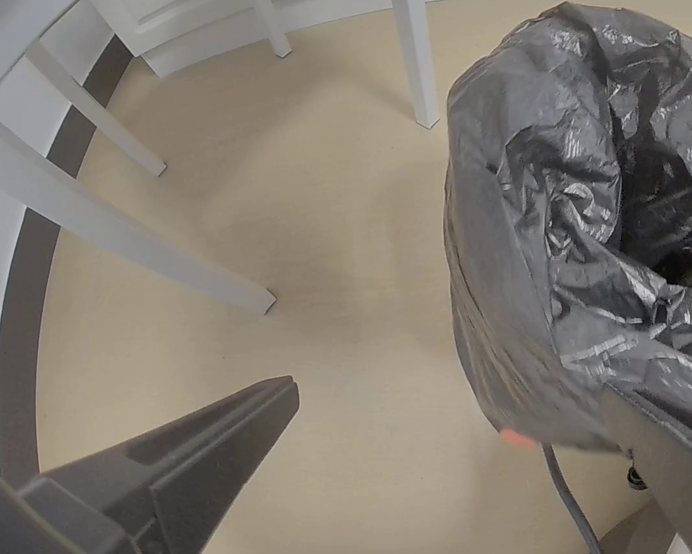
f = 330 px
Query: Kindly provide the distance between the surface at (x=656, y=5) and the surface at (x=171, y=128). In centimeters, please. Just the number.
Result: 107.4
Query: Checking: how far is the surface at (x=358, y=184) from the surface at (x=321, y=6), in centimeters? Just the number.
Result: 43.9
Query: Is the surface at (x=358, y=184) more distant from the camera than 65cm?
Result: No
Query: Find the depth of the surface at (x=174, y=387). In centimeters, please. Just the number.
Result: 45.7
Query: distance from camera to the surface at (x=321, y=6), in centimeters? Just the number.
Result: 55.8
